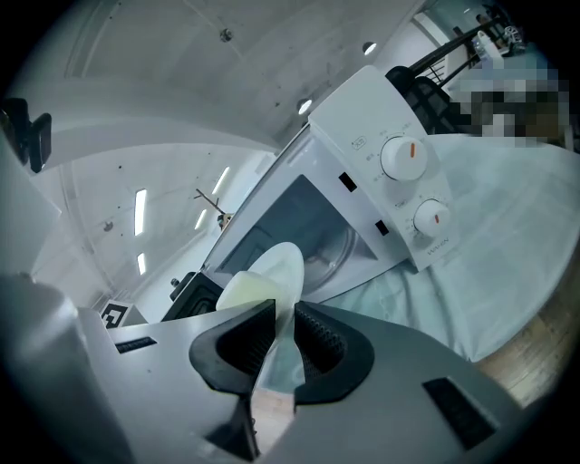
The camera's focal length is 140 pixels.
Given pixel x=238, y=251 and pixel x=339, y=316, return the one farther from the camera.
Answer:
Pixel x=238, y=251.
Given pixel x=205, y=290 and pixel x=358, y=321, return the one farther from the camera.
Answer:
Pixel x=205, y=290.
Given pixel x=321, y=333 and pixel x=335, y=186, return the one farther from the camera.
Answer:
Pixel x=335, y=186.
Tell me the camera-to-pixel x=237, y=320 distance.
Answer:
67 mm.
